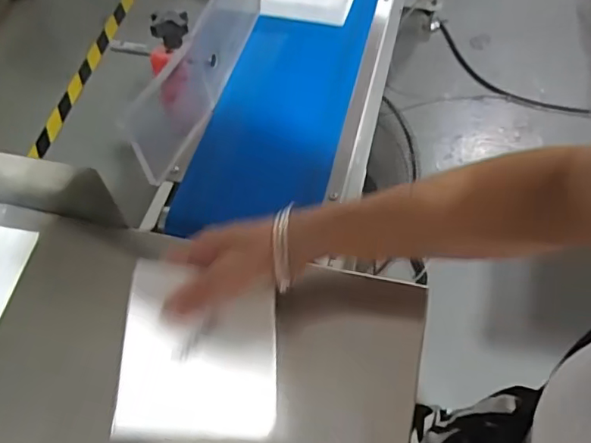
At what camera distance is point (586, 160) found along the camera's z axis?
0.402 metres

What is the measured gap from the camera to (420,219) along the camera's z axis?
0.424m

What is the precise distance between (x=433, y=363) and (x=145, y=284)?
1021 millimetres

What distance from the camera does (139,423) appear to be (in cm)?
40.7

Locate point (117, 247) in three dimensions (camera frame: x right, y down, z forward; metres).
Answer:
(-0.205, 0.030, 0.620)

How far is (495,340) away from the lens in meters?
1.258

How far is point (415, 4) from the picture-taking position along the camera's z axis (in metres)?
1.863

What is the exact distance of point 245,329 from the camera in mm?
429

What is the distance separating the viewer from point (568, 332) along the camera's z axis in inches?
47.54

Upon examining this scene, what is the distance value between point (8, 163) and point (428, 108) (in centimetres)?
146.2

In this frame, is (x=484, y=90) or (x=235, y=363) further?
(x=484, y=90)

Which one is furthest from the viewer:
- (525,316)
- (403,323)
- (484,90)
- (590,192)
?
(484,90)

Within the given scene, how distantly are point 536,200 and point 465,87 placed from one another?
59.35 inches

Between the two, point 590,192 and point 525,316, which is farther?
point 525,316

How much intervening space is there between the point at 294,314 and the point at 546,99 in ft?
5.110

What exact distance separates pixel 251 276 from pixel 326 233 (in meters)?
0.070

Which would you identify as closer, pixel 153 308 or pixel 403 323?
pixel 153 308

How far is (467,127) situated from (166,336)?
1.500 meters

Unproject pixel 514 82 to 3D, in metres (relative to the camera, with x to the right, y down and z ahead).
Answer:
(0.736, -0.467, 1.801)

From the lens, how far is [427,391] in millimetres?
1291

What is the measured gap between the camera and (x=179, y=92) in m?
0.589

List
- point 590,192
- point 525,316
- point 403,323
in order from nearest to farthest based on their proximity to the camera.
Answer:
point 590,192 → point 403,323 → point 525,316

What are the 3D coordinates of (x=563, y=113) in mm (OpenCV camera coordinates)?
(874, -351, 1748)
